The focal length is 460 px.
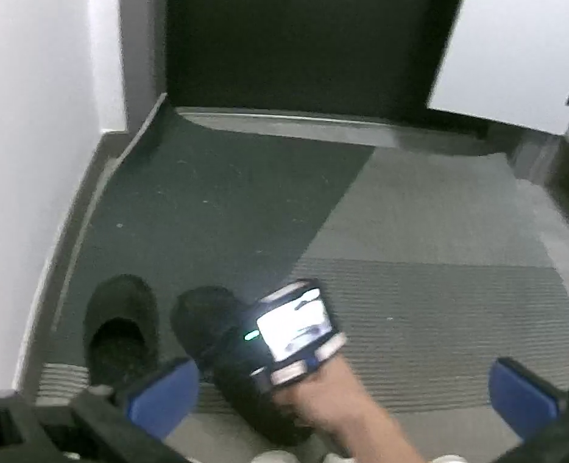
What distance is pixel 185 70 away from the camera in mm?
1080

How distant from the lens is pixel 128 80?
0.89 m

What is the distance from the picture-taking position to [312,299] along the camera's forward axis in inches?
16.78

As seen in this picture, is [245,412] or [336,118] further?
[336,118]

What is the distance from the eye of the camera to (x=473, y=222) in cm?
93.9

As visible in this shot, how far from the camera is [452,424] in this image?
1.986ft

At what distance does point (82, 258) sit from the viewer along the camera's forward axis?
2.514 feet

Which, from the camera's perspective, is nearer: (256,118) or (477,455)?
(477,455)

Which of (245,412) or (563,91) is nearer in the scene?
(245,412)

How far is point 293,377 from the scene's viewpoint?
415 mm

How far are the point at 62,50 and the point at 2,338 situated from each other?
0.47 metres

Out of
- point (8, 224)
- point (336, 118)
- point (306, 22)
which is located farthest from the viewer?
point (336, 118)

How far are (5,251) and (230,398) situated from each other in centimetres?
37.8

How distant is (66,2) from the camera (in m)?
0.64

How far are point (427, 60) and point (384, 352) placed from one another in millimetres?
773

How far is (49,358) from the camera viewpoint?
2.038 feet

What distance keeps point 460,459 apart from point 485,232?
21.41 inches

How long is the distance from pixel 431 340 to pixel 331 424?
0.38m

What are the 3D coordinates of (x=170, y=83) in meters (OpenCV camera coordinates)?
(-0.300, -0.378, 1.104)

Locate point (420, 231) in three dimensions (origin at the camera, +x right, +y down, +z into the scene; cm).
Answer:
(27.8, -0.1, 90.5)

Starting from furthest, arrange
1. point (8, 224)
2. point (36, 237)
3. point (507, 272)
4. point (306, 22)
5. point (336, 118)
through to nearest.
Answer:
point (336, 118) > point (306, 22) > point (507, 272) > point (36, 237) > point (8, 224)

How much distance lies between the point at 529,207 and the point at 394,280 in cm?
47.9

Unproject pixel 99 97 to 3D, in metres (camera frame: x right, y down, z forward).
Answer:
(-0.410, -0.290, 0.904)
